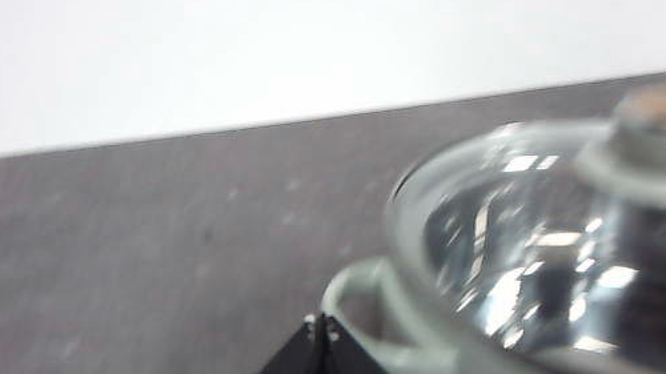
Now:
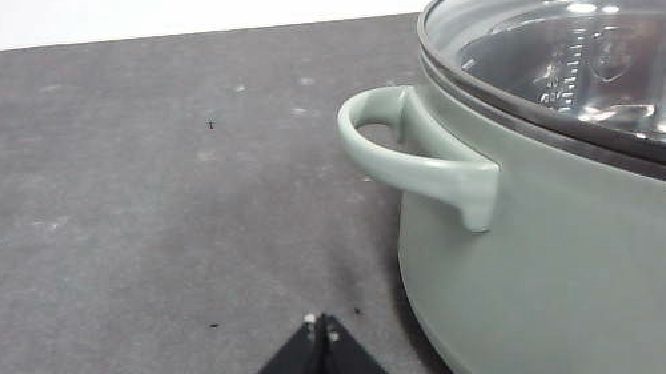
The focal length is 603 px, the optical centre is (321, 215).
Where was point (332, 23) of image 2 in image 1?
[316, 121]
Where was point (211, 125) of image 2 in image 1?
[207, 236]
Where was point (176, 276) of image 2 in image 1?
out of view
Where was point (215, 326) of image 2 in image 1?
out of view
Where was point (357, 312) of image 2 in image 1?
out of view
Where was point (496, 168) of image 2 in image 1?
[452, 356]
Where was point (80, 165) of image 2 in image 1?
[88, 283]
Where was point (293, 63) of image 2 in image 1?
[281, 166]
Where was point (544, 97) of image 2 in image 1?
[501, 239]
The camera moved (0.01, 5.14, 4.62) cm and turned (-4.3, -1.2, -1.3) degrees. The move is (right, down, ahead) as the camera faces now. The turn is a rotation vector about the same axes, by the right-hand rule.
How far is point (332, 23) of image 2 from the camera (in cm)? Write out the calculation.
In image 1: (316, 121)
Lens distortion: small
With the camera's turn undone = (316, 121) rotated by (4.3, 1.2, 1.3) degrees = (331, 74)
Disparity in y = 74 - 23 = 51 px
Pixels from centre = 74 - 215 = -141 px
Depth = (focal length * move down - pixels from centre * move ahead) / disparity = (603 * 5.14 - (-141) * 4.62) / 51 = (3099.42 - (-651.42)) / 51 = 3750.84 / 51 = 73.5 cm
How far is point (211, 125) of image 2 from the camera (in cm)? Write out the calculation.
In image 1: (207, 236)
Lens distortion: small
With the camera's turn undone = (207, 236) rotated by (4.3, 1.2, 1.3) degrees = (220, 188)
Disparity in y = 188 - 125 = 63 px
Pixels from centre = 188 - 215 = -27 px
Depth = (focal length * move down - pixels from centre * move ahead) / disparity = (603 * 5.14 - (-27) * 4.62) / 63 = (3099.42 - (-124.74)) / 63 = 3224.16 / 63 = 51.2 cm
